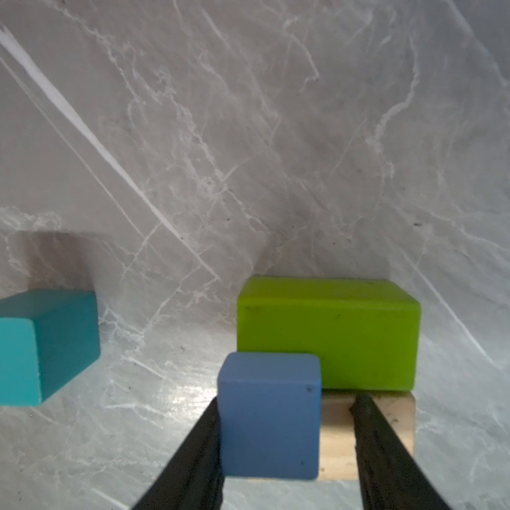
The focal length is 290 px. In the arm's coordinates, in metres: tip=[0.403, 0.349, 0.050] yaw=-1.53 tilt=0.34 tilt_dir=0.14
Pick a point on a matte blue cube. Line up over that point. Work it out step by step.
Matte blue cube: at (269, 415)
Spot straight below the gripper: (289, 410)
Error right in the image ~ -0.005 m
Error up in the image ~ 0.009 m
Image right, in the arm's axes = (cos(yaw), sin(yaw)) = (cos(-1.53), sin(-1.53)) = (0.041, -0.999)
Image up, in the arm's axes = (-sin(yaw), cos(yaw)) = (0.999, 0.041)
Move = error right * image right + error up * image up = -0.005 * (0.041, -0.999) + 0.009 * (0.999, 0.041) = (0.009, 0.005) m
Goal = tip + move = (0.403, 0.349) + (0.009, 0.005) = (0.412, 0.354) m
Length of the move = sqrt(0.009**2 + 0.005**2) = 0.010 m
Already lined up (within 0.02 m)? 0.010 < 0.02, so yes
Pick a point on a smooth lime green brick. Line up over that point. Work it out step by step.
Smooth lime green brick: at (328, 336)
Spot straight below the gripper: (289, 410)
Error right in the image ~ 0.013 m
Error up in the image ~ 0.023 m
Image right, in the arm's axes = (cos(yaw), sin(yaw)) = (cos(-1.53), sin(-1.53)) = (0.041, -0.999)
Image up, in the arm's axes = (-sin(yaw), cos(yaw)) = (0.999, 0.041)
Move = error right * image right + error up * image up = 0.013 * (0.041, -0.999) + 0.023 * (0.999, 0.041) = (0.024, -0.012) m
Goal = tip + move = (0.403, 0.349) + (0.024, -0.012) = (0.427, 0.337) m
Length of the move = sqrt(0.024**2 + (-0.012)**2) = 0.027 m
Already lined up (within 0.02 m)? 0.027 >= 0.02, so no
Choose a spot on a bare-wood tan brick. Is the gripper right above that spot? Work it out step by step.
Bare-wood tan brick: at (337, 437)
Spot straight below the gripper: (289, 410)
Error right in the image ~ 0.017 m
Error up in the image ~ -0.011 m
Image right, in the arm's axes = (cos(yaw), sin(yaw)) = (cos(-1.53), sin(-1.53)) = (0.041, -0.999)
Image up, in the arm's axes = (-sin(yaw), cos(yaw)) = (0.999, 0.041)
Move = error right * image right + error up * image up = 0.017 * (0.041, -0.999) + (-0.011) * (0.999, 0.041) = (-0.010, -0.017) m
Goal = tip + move = (0.403, 0.349) + (-0.010, -0.017) = (0.393, 0.332) m
Length of the move = sqrt((-0.010)**2 + (-0.017)**2) = 0.01972 m
Lined up (within 0.02 m)? 0.01972 < 0.02, so yes
